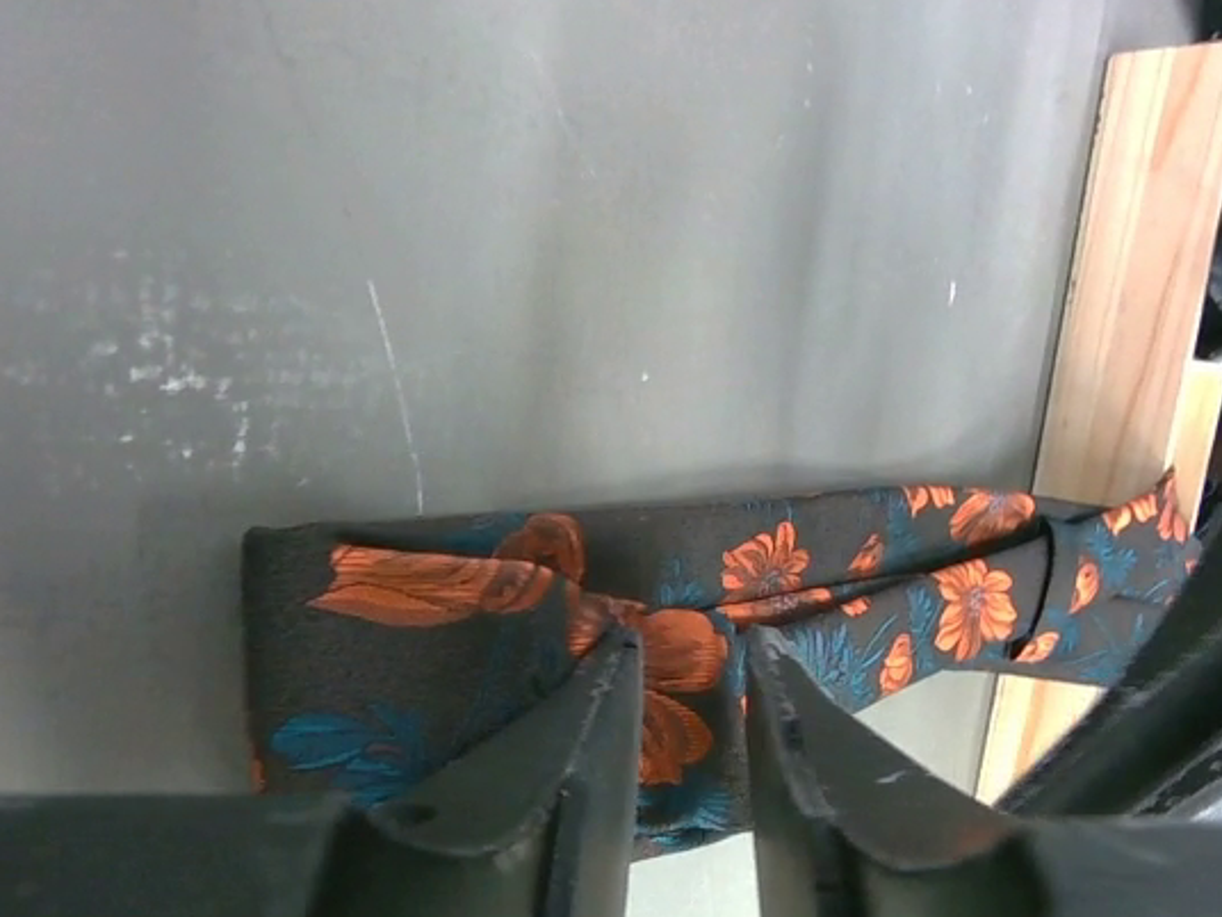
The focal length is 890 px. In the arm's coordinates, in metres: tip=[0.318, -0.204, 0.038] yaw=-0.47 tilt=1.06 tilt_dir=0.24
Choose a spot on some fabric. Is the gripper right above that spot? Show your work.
Fabric: pixel (404, 639)
Going straight down, the gripper lands at: (684, 646)
Offset right in the image ≈ -0.046 m
Offset up in the image ≈ 0.014 m
Image right, in the arm's axes = (cos(yaw), sin(yaw)) = (cos(-0.47), sin(-0.47)) = (0.892, -0.453)
Image up, in the arm's axes = (-sin(yaw), cos(yaw)) = (0.453, 0.892)
Move = offset right * image right + offset up * image up = -0.046 * (0.892, -0.453) + 0.014 * (0.453, 0.892) = (-0.035, 0.033) m
Goal = tip + move = (0.318, -0.204) + (-0.035, 0.033) = (0.283, -0.171) m
Distance to move = sqrt((-0.035)^2 + 0.033^2) = 0.048 m
Lined up (within 0.02 m)? 0.048 >= 0.02, so no
